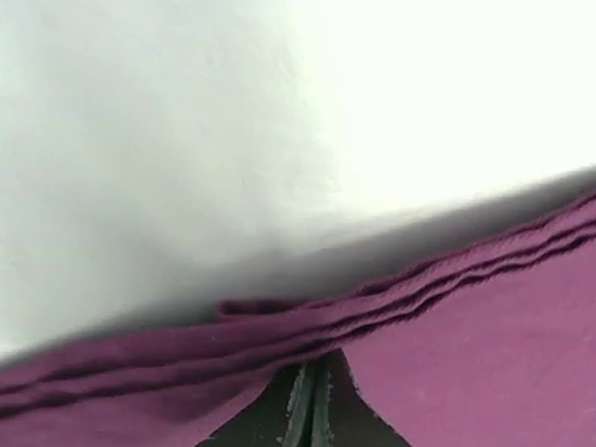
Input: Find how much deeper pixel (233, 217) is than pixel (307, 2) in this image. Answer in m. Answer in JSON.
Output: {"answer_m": 0.024}
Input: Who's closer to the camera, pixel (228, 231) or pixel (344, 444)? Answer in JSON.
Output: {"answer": "pixel (344, 444)"}
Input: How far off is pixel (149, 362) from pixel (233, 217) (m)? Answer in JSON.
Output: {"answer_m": 0.038}
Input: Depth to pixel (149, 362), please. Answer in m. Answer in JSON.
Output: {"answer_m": 0.126}
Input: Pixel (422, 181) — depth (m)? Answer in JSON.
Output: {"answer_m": 0.116}
